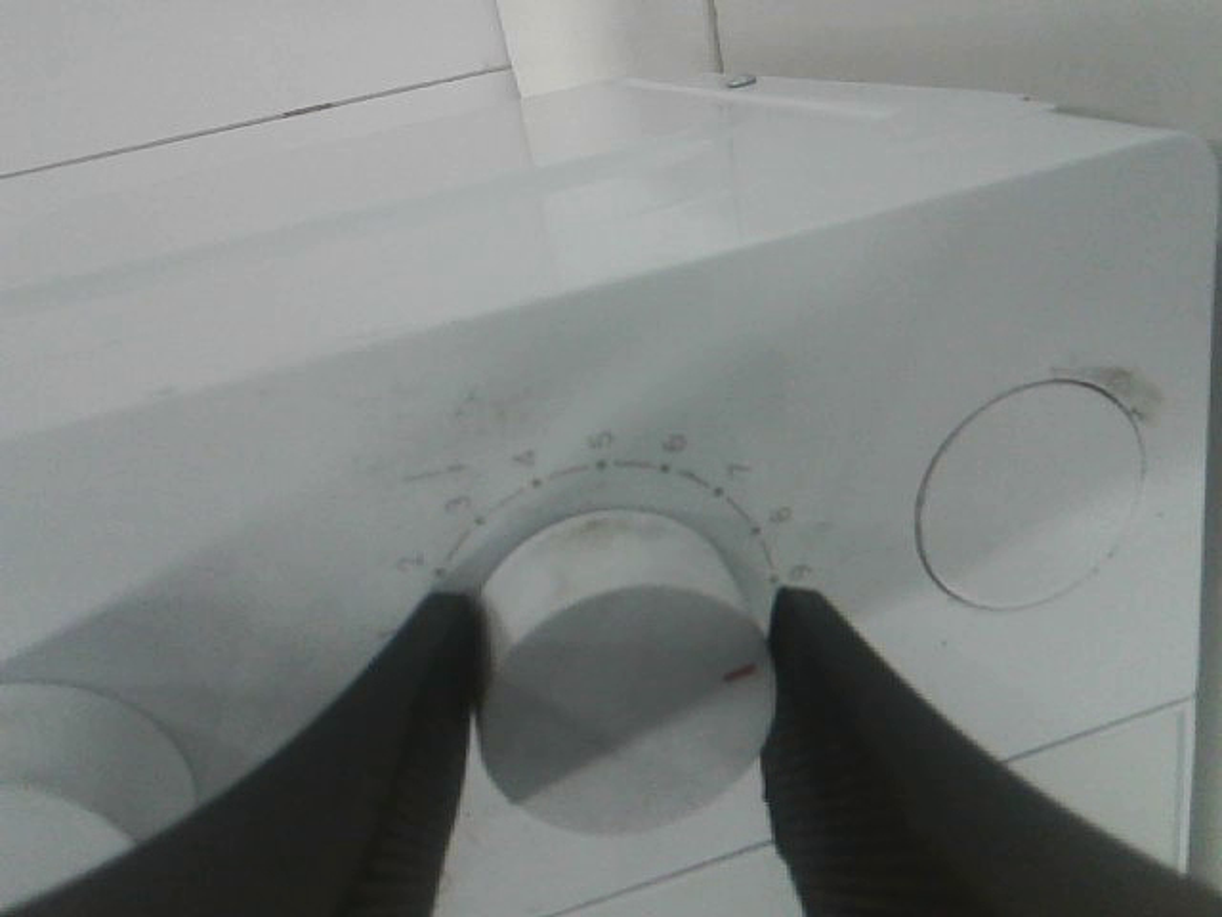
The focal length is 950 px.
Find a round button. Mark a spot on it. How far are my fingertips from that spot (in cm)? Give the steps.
Where the fingertips would meet: pixel (613, 669), depth ≈ 12.0 cm
Round button: pixel (1033, 488), depth ≈ 13.9 cm
Forward = object depth − fingertip depth = 13.9 − 12.0 = 1.9 cm
Right of the fingertips ≈ 6.1 cm
Down from the fingertips ≈ -2.2 cm
Total distance = √(forward² + right² + down²) = √(1.9² + 6.1² + (-2.2)²) = 6.8 cm
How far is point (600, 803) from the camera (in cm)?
11.3
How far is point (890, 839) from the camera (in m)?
0.076
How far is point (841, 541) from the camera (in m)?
0.135
